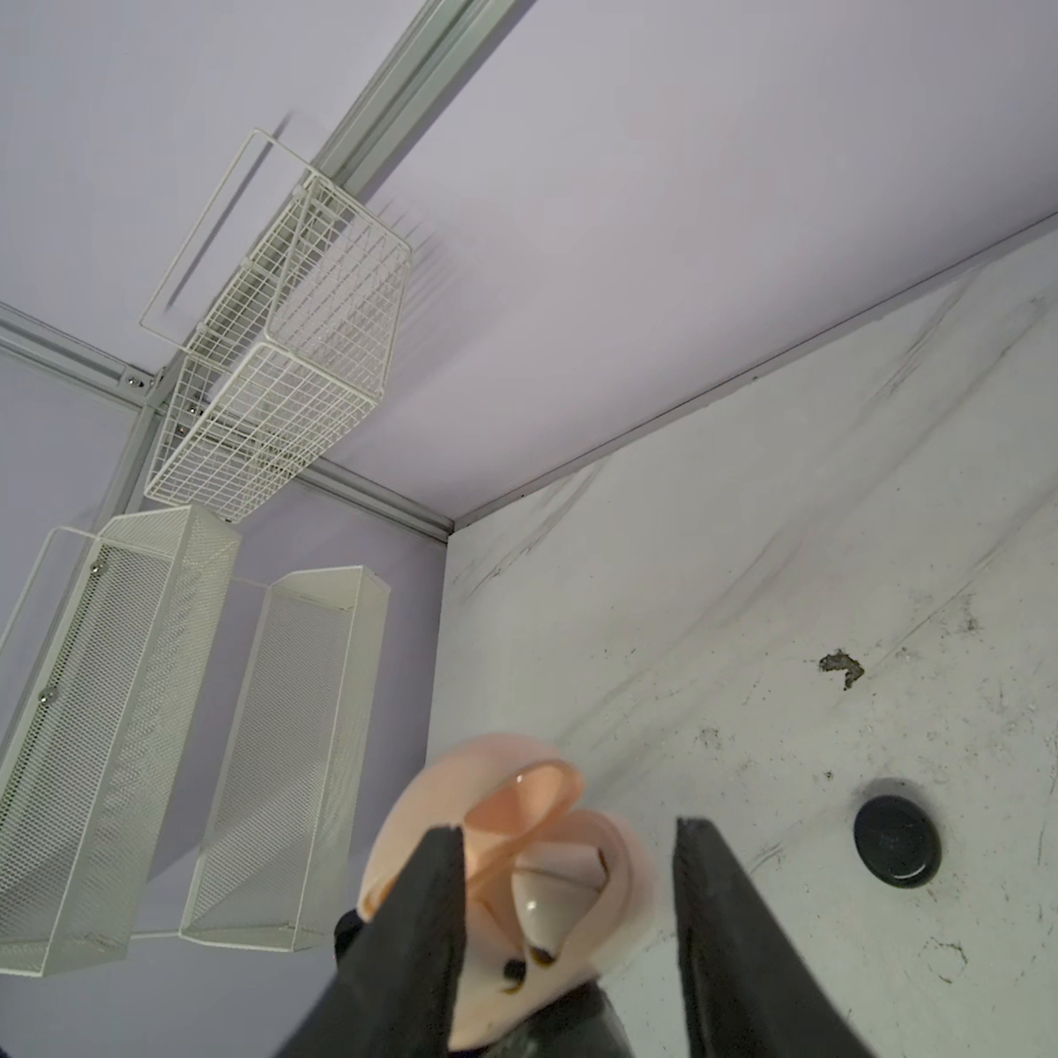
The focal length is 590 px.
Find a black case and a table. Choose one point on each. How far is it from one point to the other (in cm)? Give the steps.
Black case: pixel (897, 840), depth: about 37.0 cm
Table: pixel (1054, 512), depth: about 38.8 cm
Gap across the image: about 22.2 cm
Depth gap = 38.8 - 37.0 = 1.8 cm
Distance = sqrt(gap across the image^2 + depth gap^2) = sqrt(22.2^2 + 1.8^2) = 22.3 cm
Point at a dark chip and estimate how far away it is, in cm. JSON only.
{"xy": [842, 666], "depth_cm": 44.6}
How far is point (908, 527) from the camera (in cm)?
44.7
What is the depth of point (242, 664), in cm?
66.0
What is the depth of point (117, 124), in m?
0.427
